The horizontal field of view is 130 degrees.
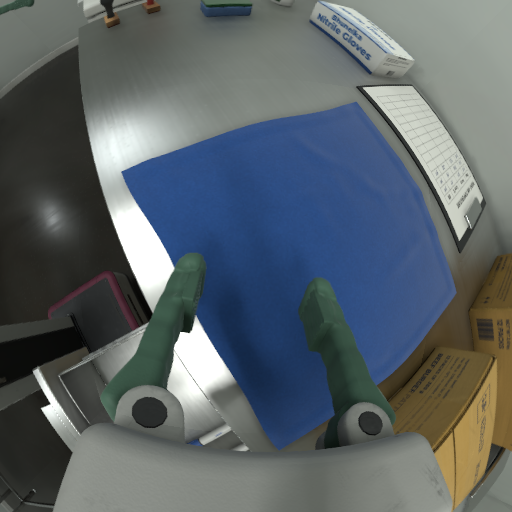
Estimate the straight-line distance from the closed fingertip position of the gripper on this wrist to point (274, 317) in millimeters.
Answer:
70

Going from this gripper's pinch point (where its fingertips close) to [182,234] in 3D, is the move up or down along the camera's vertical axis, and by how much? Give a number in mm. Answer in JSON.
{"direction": "up", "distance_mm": 38}

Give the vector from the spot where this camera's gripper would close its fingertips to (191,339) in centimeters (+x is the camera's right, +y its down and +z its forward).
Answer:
(-5.5, 5.3, 4.7)

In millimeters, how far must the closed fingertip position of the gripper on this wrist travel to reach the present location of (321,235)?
109

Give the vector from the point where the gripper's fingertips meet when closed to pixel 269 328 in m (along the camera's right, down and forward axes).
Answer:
(0.012, 0.044, 0.057)

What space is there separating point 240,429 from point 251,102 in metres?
0.358

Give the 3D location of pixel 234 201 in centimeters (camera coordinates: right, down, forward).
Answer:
(-2.0, -5.0, 20.2)

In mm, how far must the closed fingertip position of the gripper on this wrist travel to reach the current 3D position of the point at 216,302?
65

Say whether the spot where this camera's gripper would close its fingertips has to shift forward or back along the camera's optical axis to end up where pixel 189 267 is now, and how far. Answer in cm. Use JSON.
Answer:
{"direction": "back", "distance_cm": 2.0}

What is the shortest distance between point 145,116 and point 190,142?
0.072 metres

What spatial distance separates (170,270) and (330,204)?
0.551 ft

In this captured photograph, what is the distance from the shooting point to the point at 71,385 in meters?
0.218

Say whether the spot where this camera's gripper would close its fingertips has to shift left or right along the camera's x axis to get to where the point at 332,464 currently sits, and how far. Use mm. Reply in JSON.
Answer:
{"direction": "right", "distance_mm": 16}

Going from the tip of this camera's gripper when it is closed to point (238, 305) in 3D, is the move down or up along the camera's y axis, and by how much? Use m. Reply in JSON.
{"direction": "down", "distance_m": 0.023}

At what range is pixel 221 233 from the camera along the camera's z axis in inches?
7.70

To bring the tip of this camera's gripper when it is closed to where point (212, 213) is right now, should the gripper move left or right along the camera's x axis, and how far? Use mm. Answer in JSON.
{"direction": "left", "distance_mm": 38}

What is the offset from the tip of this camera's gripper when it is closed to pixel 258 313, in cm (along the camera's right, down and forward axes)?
(0.3, 3.0, 5.7)

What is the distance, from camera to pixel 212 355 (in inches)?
7.18

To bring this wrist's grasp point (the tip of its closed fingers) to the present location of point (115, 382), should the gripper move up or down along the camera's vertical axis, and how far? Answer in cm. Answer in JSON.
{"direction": "down", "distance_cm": 1.7}

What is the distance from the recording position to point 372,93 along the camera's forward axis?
0.273 metres
